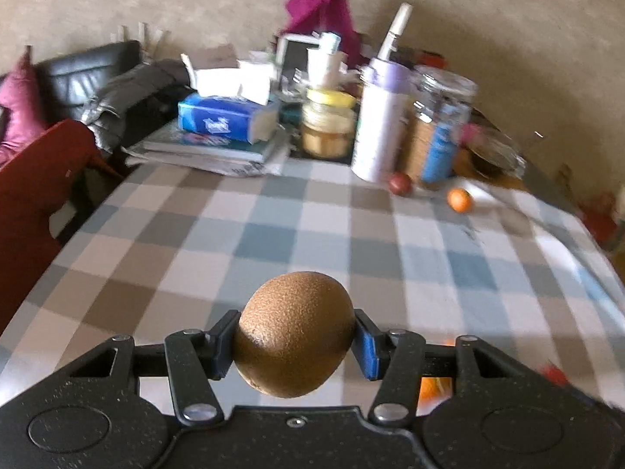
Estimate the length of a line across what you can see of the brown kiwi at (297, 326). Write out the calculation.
Real span ≈ 5.7 cm
Endpoints: (260, 391), (328, 275)
Span in pixels = sqrt((328 - 260)^2 + (391 - 275)^2) = 134 px
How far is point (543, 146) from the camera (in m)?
1.413
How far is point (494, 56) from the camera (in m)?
1.202
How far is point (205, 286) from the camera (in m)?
0.322
